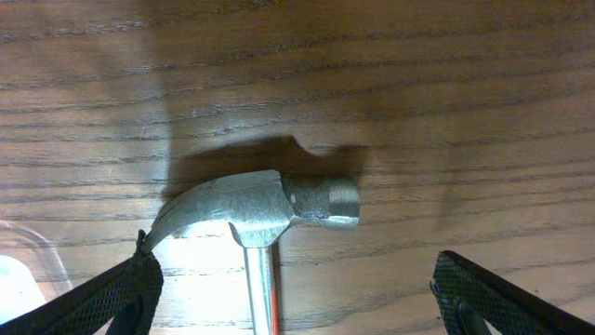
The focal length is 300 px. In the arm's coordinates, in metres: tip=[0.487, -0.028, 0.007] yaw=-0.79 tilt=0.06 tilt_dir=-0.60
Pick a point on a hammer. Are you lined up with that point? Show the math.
Hammer: pixel (265, 201)
Spot straight below the gripper: (291, 242)
Gap right in the image ≈ -0.008 m
Gap up in the image ≈ 0.026 m
Image right, in the arm's axes = (cos(yaw), sin(yaw)) = (cos(-0.79), sin(-0.79)) = (0.704, -0.710)
Image up, in the arm's axes = (-sin(yaw), cos(yaw)) = (0.710, 0.704)
Move = gap right * image right + gap up * image up = -0.008 * (0.704, -0.710) + 0.026 * (0.710, 0.704) = (0.013, 0.024) m
New position = tip + move = (0.487, -0.028) + (0.013, 0.024) = (0.500, -0.004) m
Distance to move = sqrt(0.013^2 + 0.024^2) = 0.027 m
Lined up (within 0.02 m)? 0.027 >= 0.02, so no
